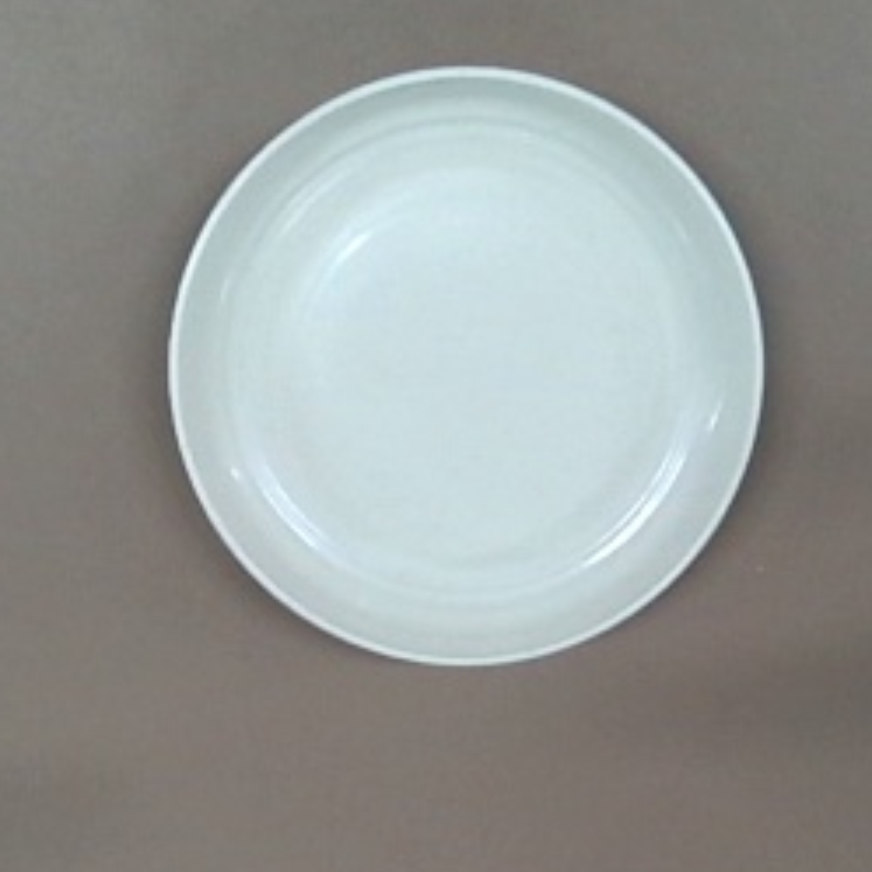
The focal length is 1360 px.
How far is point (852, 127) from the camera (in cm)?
44.6
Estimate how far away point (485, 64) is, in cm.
44.2
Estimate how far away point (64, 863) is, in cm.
53.9
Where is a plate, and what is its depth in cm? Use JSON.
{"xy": [467, 358], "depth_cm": 46.9}
